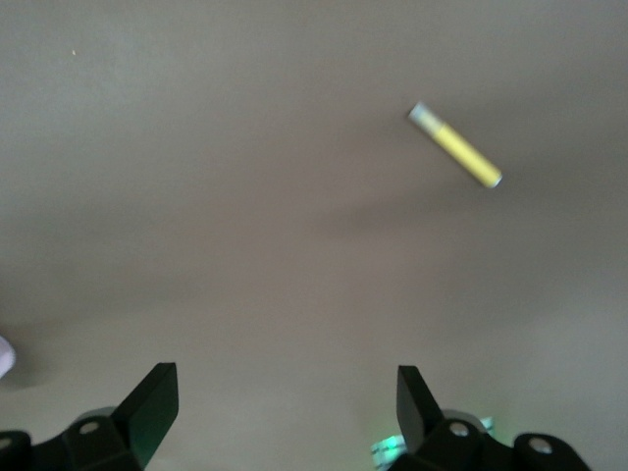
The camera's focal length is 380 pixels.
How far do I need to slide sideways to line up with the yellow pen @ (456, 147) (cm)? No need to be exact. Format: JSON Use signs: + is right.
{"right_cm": 17}

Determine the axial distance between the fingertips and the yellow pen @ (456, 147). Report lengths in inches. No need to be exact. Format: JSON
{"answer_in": 11}

